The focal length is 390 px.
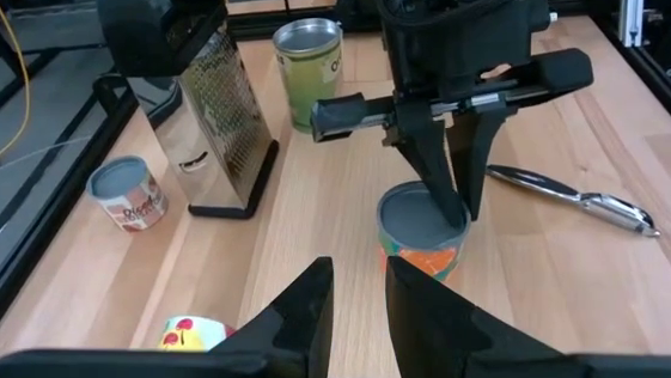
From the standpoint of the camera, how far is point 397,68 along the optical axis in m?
0.262

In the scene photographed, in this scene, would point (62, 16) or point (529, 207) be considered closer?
point (529, 207)

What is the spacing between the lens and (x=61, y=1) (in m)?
3.372

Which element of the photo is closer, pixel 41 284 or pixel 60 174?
pixel 41 284

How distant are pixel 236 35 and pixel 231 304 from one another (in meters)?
0.533

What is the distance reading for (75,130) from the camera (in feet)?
6.874

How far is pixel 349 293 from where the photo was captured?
0.982ft

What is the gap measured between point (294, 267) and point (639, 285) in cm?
29.1

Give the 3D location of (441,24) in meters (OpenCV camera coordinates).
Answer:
(0.058, -0.090, 0.217)

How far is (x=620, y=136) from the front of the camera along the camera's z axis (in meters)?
0.453

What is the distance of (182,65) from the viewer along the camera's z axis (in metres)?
0.303

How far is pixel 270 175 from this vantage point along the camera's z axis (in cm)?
46.5

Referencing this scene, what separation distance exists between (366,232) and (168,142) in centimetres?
20.2

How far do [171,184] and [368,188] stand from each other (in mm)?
250

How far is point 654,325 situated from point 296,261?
0.947 ft

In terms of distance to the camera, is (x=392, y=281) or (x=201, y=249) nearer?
(x=392, y=281)

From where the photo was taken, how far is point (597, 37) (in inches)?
23.72

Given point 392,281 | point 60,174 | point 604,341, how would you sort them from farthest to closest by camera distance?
point 60,174, point 604,341, point 392,281

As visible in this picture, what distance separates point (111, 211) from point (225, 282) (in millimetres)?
147

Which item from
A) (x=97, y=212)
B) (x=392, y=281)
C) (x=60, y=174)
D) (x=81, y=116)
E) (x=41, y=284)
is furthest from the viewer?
(x=81, y=116)

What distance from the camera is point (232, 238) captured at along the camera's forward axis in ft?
1.320

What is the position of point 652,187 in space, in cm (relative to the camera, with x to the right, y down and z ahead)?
(32.0, -0.1, 40.0)

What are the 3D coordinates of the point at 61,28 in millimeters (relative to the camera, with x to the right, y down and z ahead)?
(-2262, -1327, 3132)
